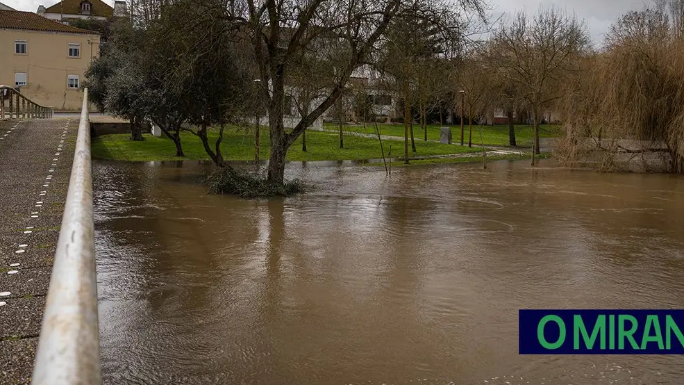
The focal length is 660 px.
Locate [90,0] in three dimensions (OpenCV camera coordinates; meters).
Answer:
(-27.96, -21.35, 73.14)

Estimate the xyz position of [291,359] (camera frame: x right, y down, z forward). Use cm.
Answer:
(-46, 150, 603)

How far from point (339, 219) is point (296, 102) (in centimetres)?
614

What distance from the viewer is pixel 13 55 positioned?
4805 centimetres

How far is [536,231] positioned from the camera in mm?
12494

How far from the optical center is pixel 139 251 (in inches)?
396

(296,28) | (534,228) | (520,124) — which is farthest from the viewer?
(520,124)

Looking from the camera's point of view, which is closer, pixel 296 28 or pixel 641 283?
pixel 641 283

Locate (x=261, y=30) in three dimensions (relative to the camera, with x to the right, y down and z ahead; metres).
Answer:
(-1.95, -3.90, 15.94)

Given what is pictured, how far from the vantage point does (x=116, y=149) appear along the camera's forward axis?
27.7 m

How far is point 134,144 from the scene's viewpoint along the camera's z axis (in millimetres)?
28862

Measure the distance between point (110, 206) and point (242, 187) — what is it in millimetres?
3402

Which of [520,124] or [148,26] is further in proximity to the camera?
[520,124]

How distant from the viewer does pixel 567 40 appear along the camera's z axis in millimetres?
33324

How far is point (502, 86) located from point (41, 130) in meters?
28.7

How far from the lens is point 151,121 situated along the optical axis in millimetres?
23146

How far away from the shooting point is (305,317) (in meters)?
7.15

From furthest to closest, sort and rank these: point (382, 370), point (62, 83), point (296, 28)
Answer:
point (62, 83) → point (296, 28) → point (382, 370)

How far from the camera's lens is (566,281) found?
8.73 m

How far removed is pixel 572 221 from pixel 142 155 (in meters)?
17.5

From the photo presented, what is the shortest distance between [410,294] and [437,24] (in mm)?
10062

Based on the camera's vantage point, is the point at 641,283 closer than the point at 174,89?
Yes

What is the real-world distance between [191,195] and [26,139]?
4898 millimetres
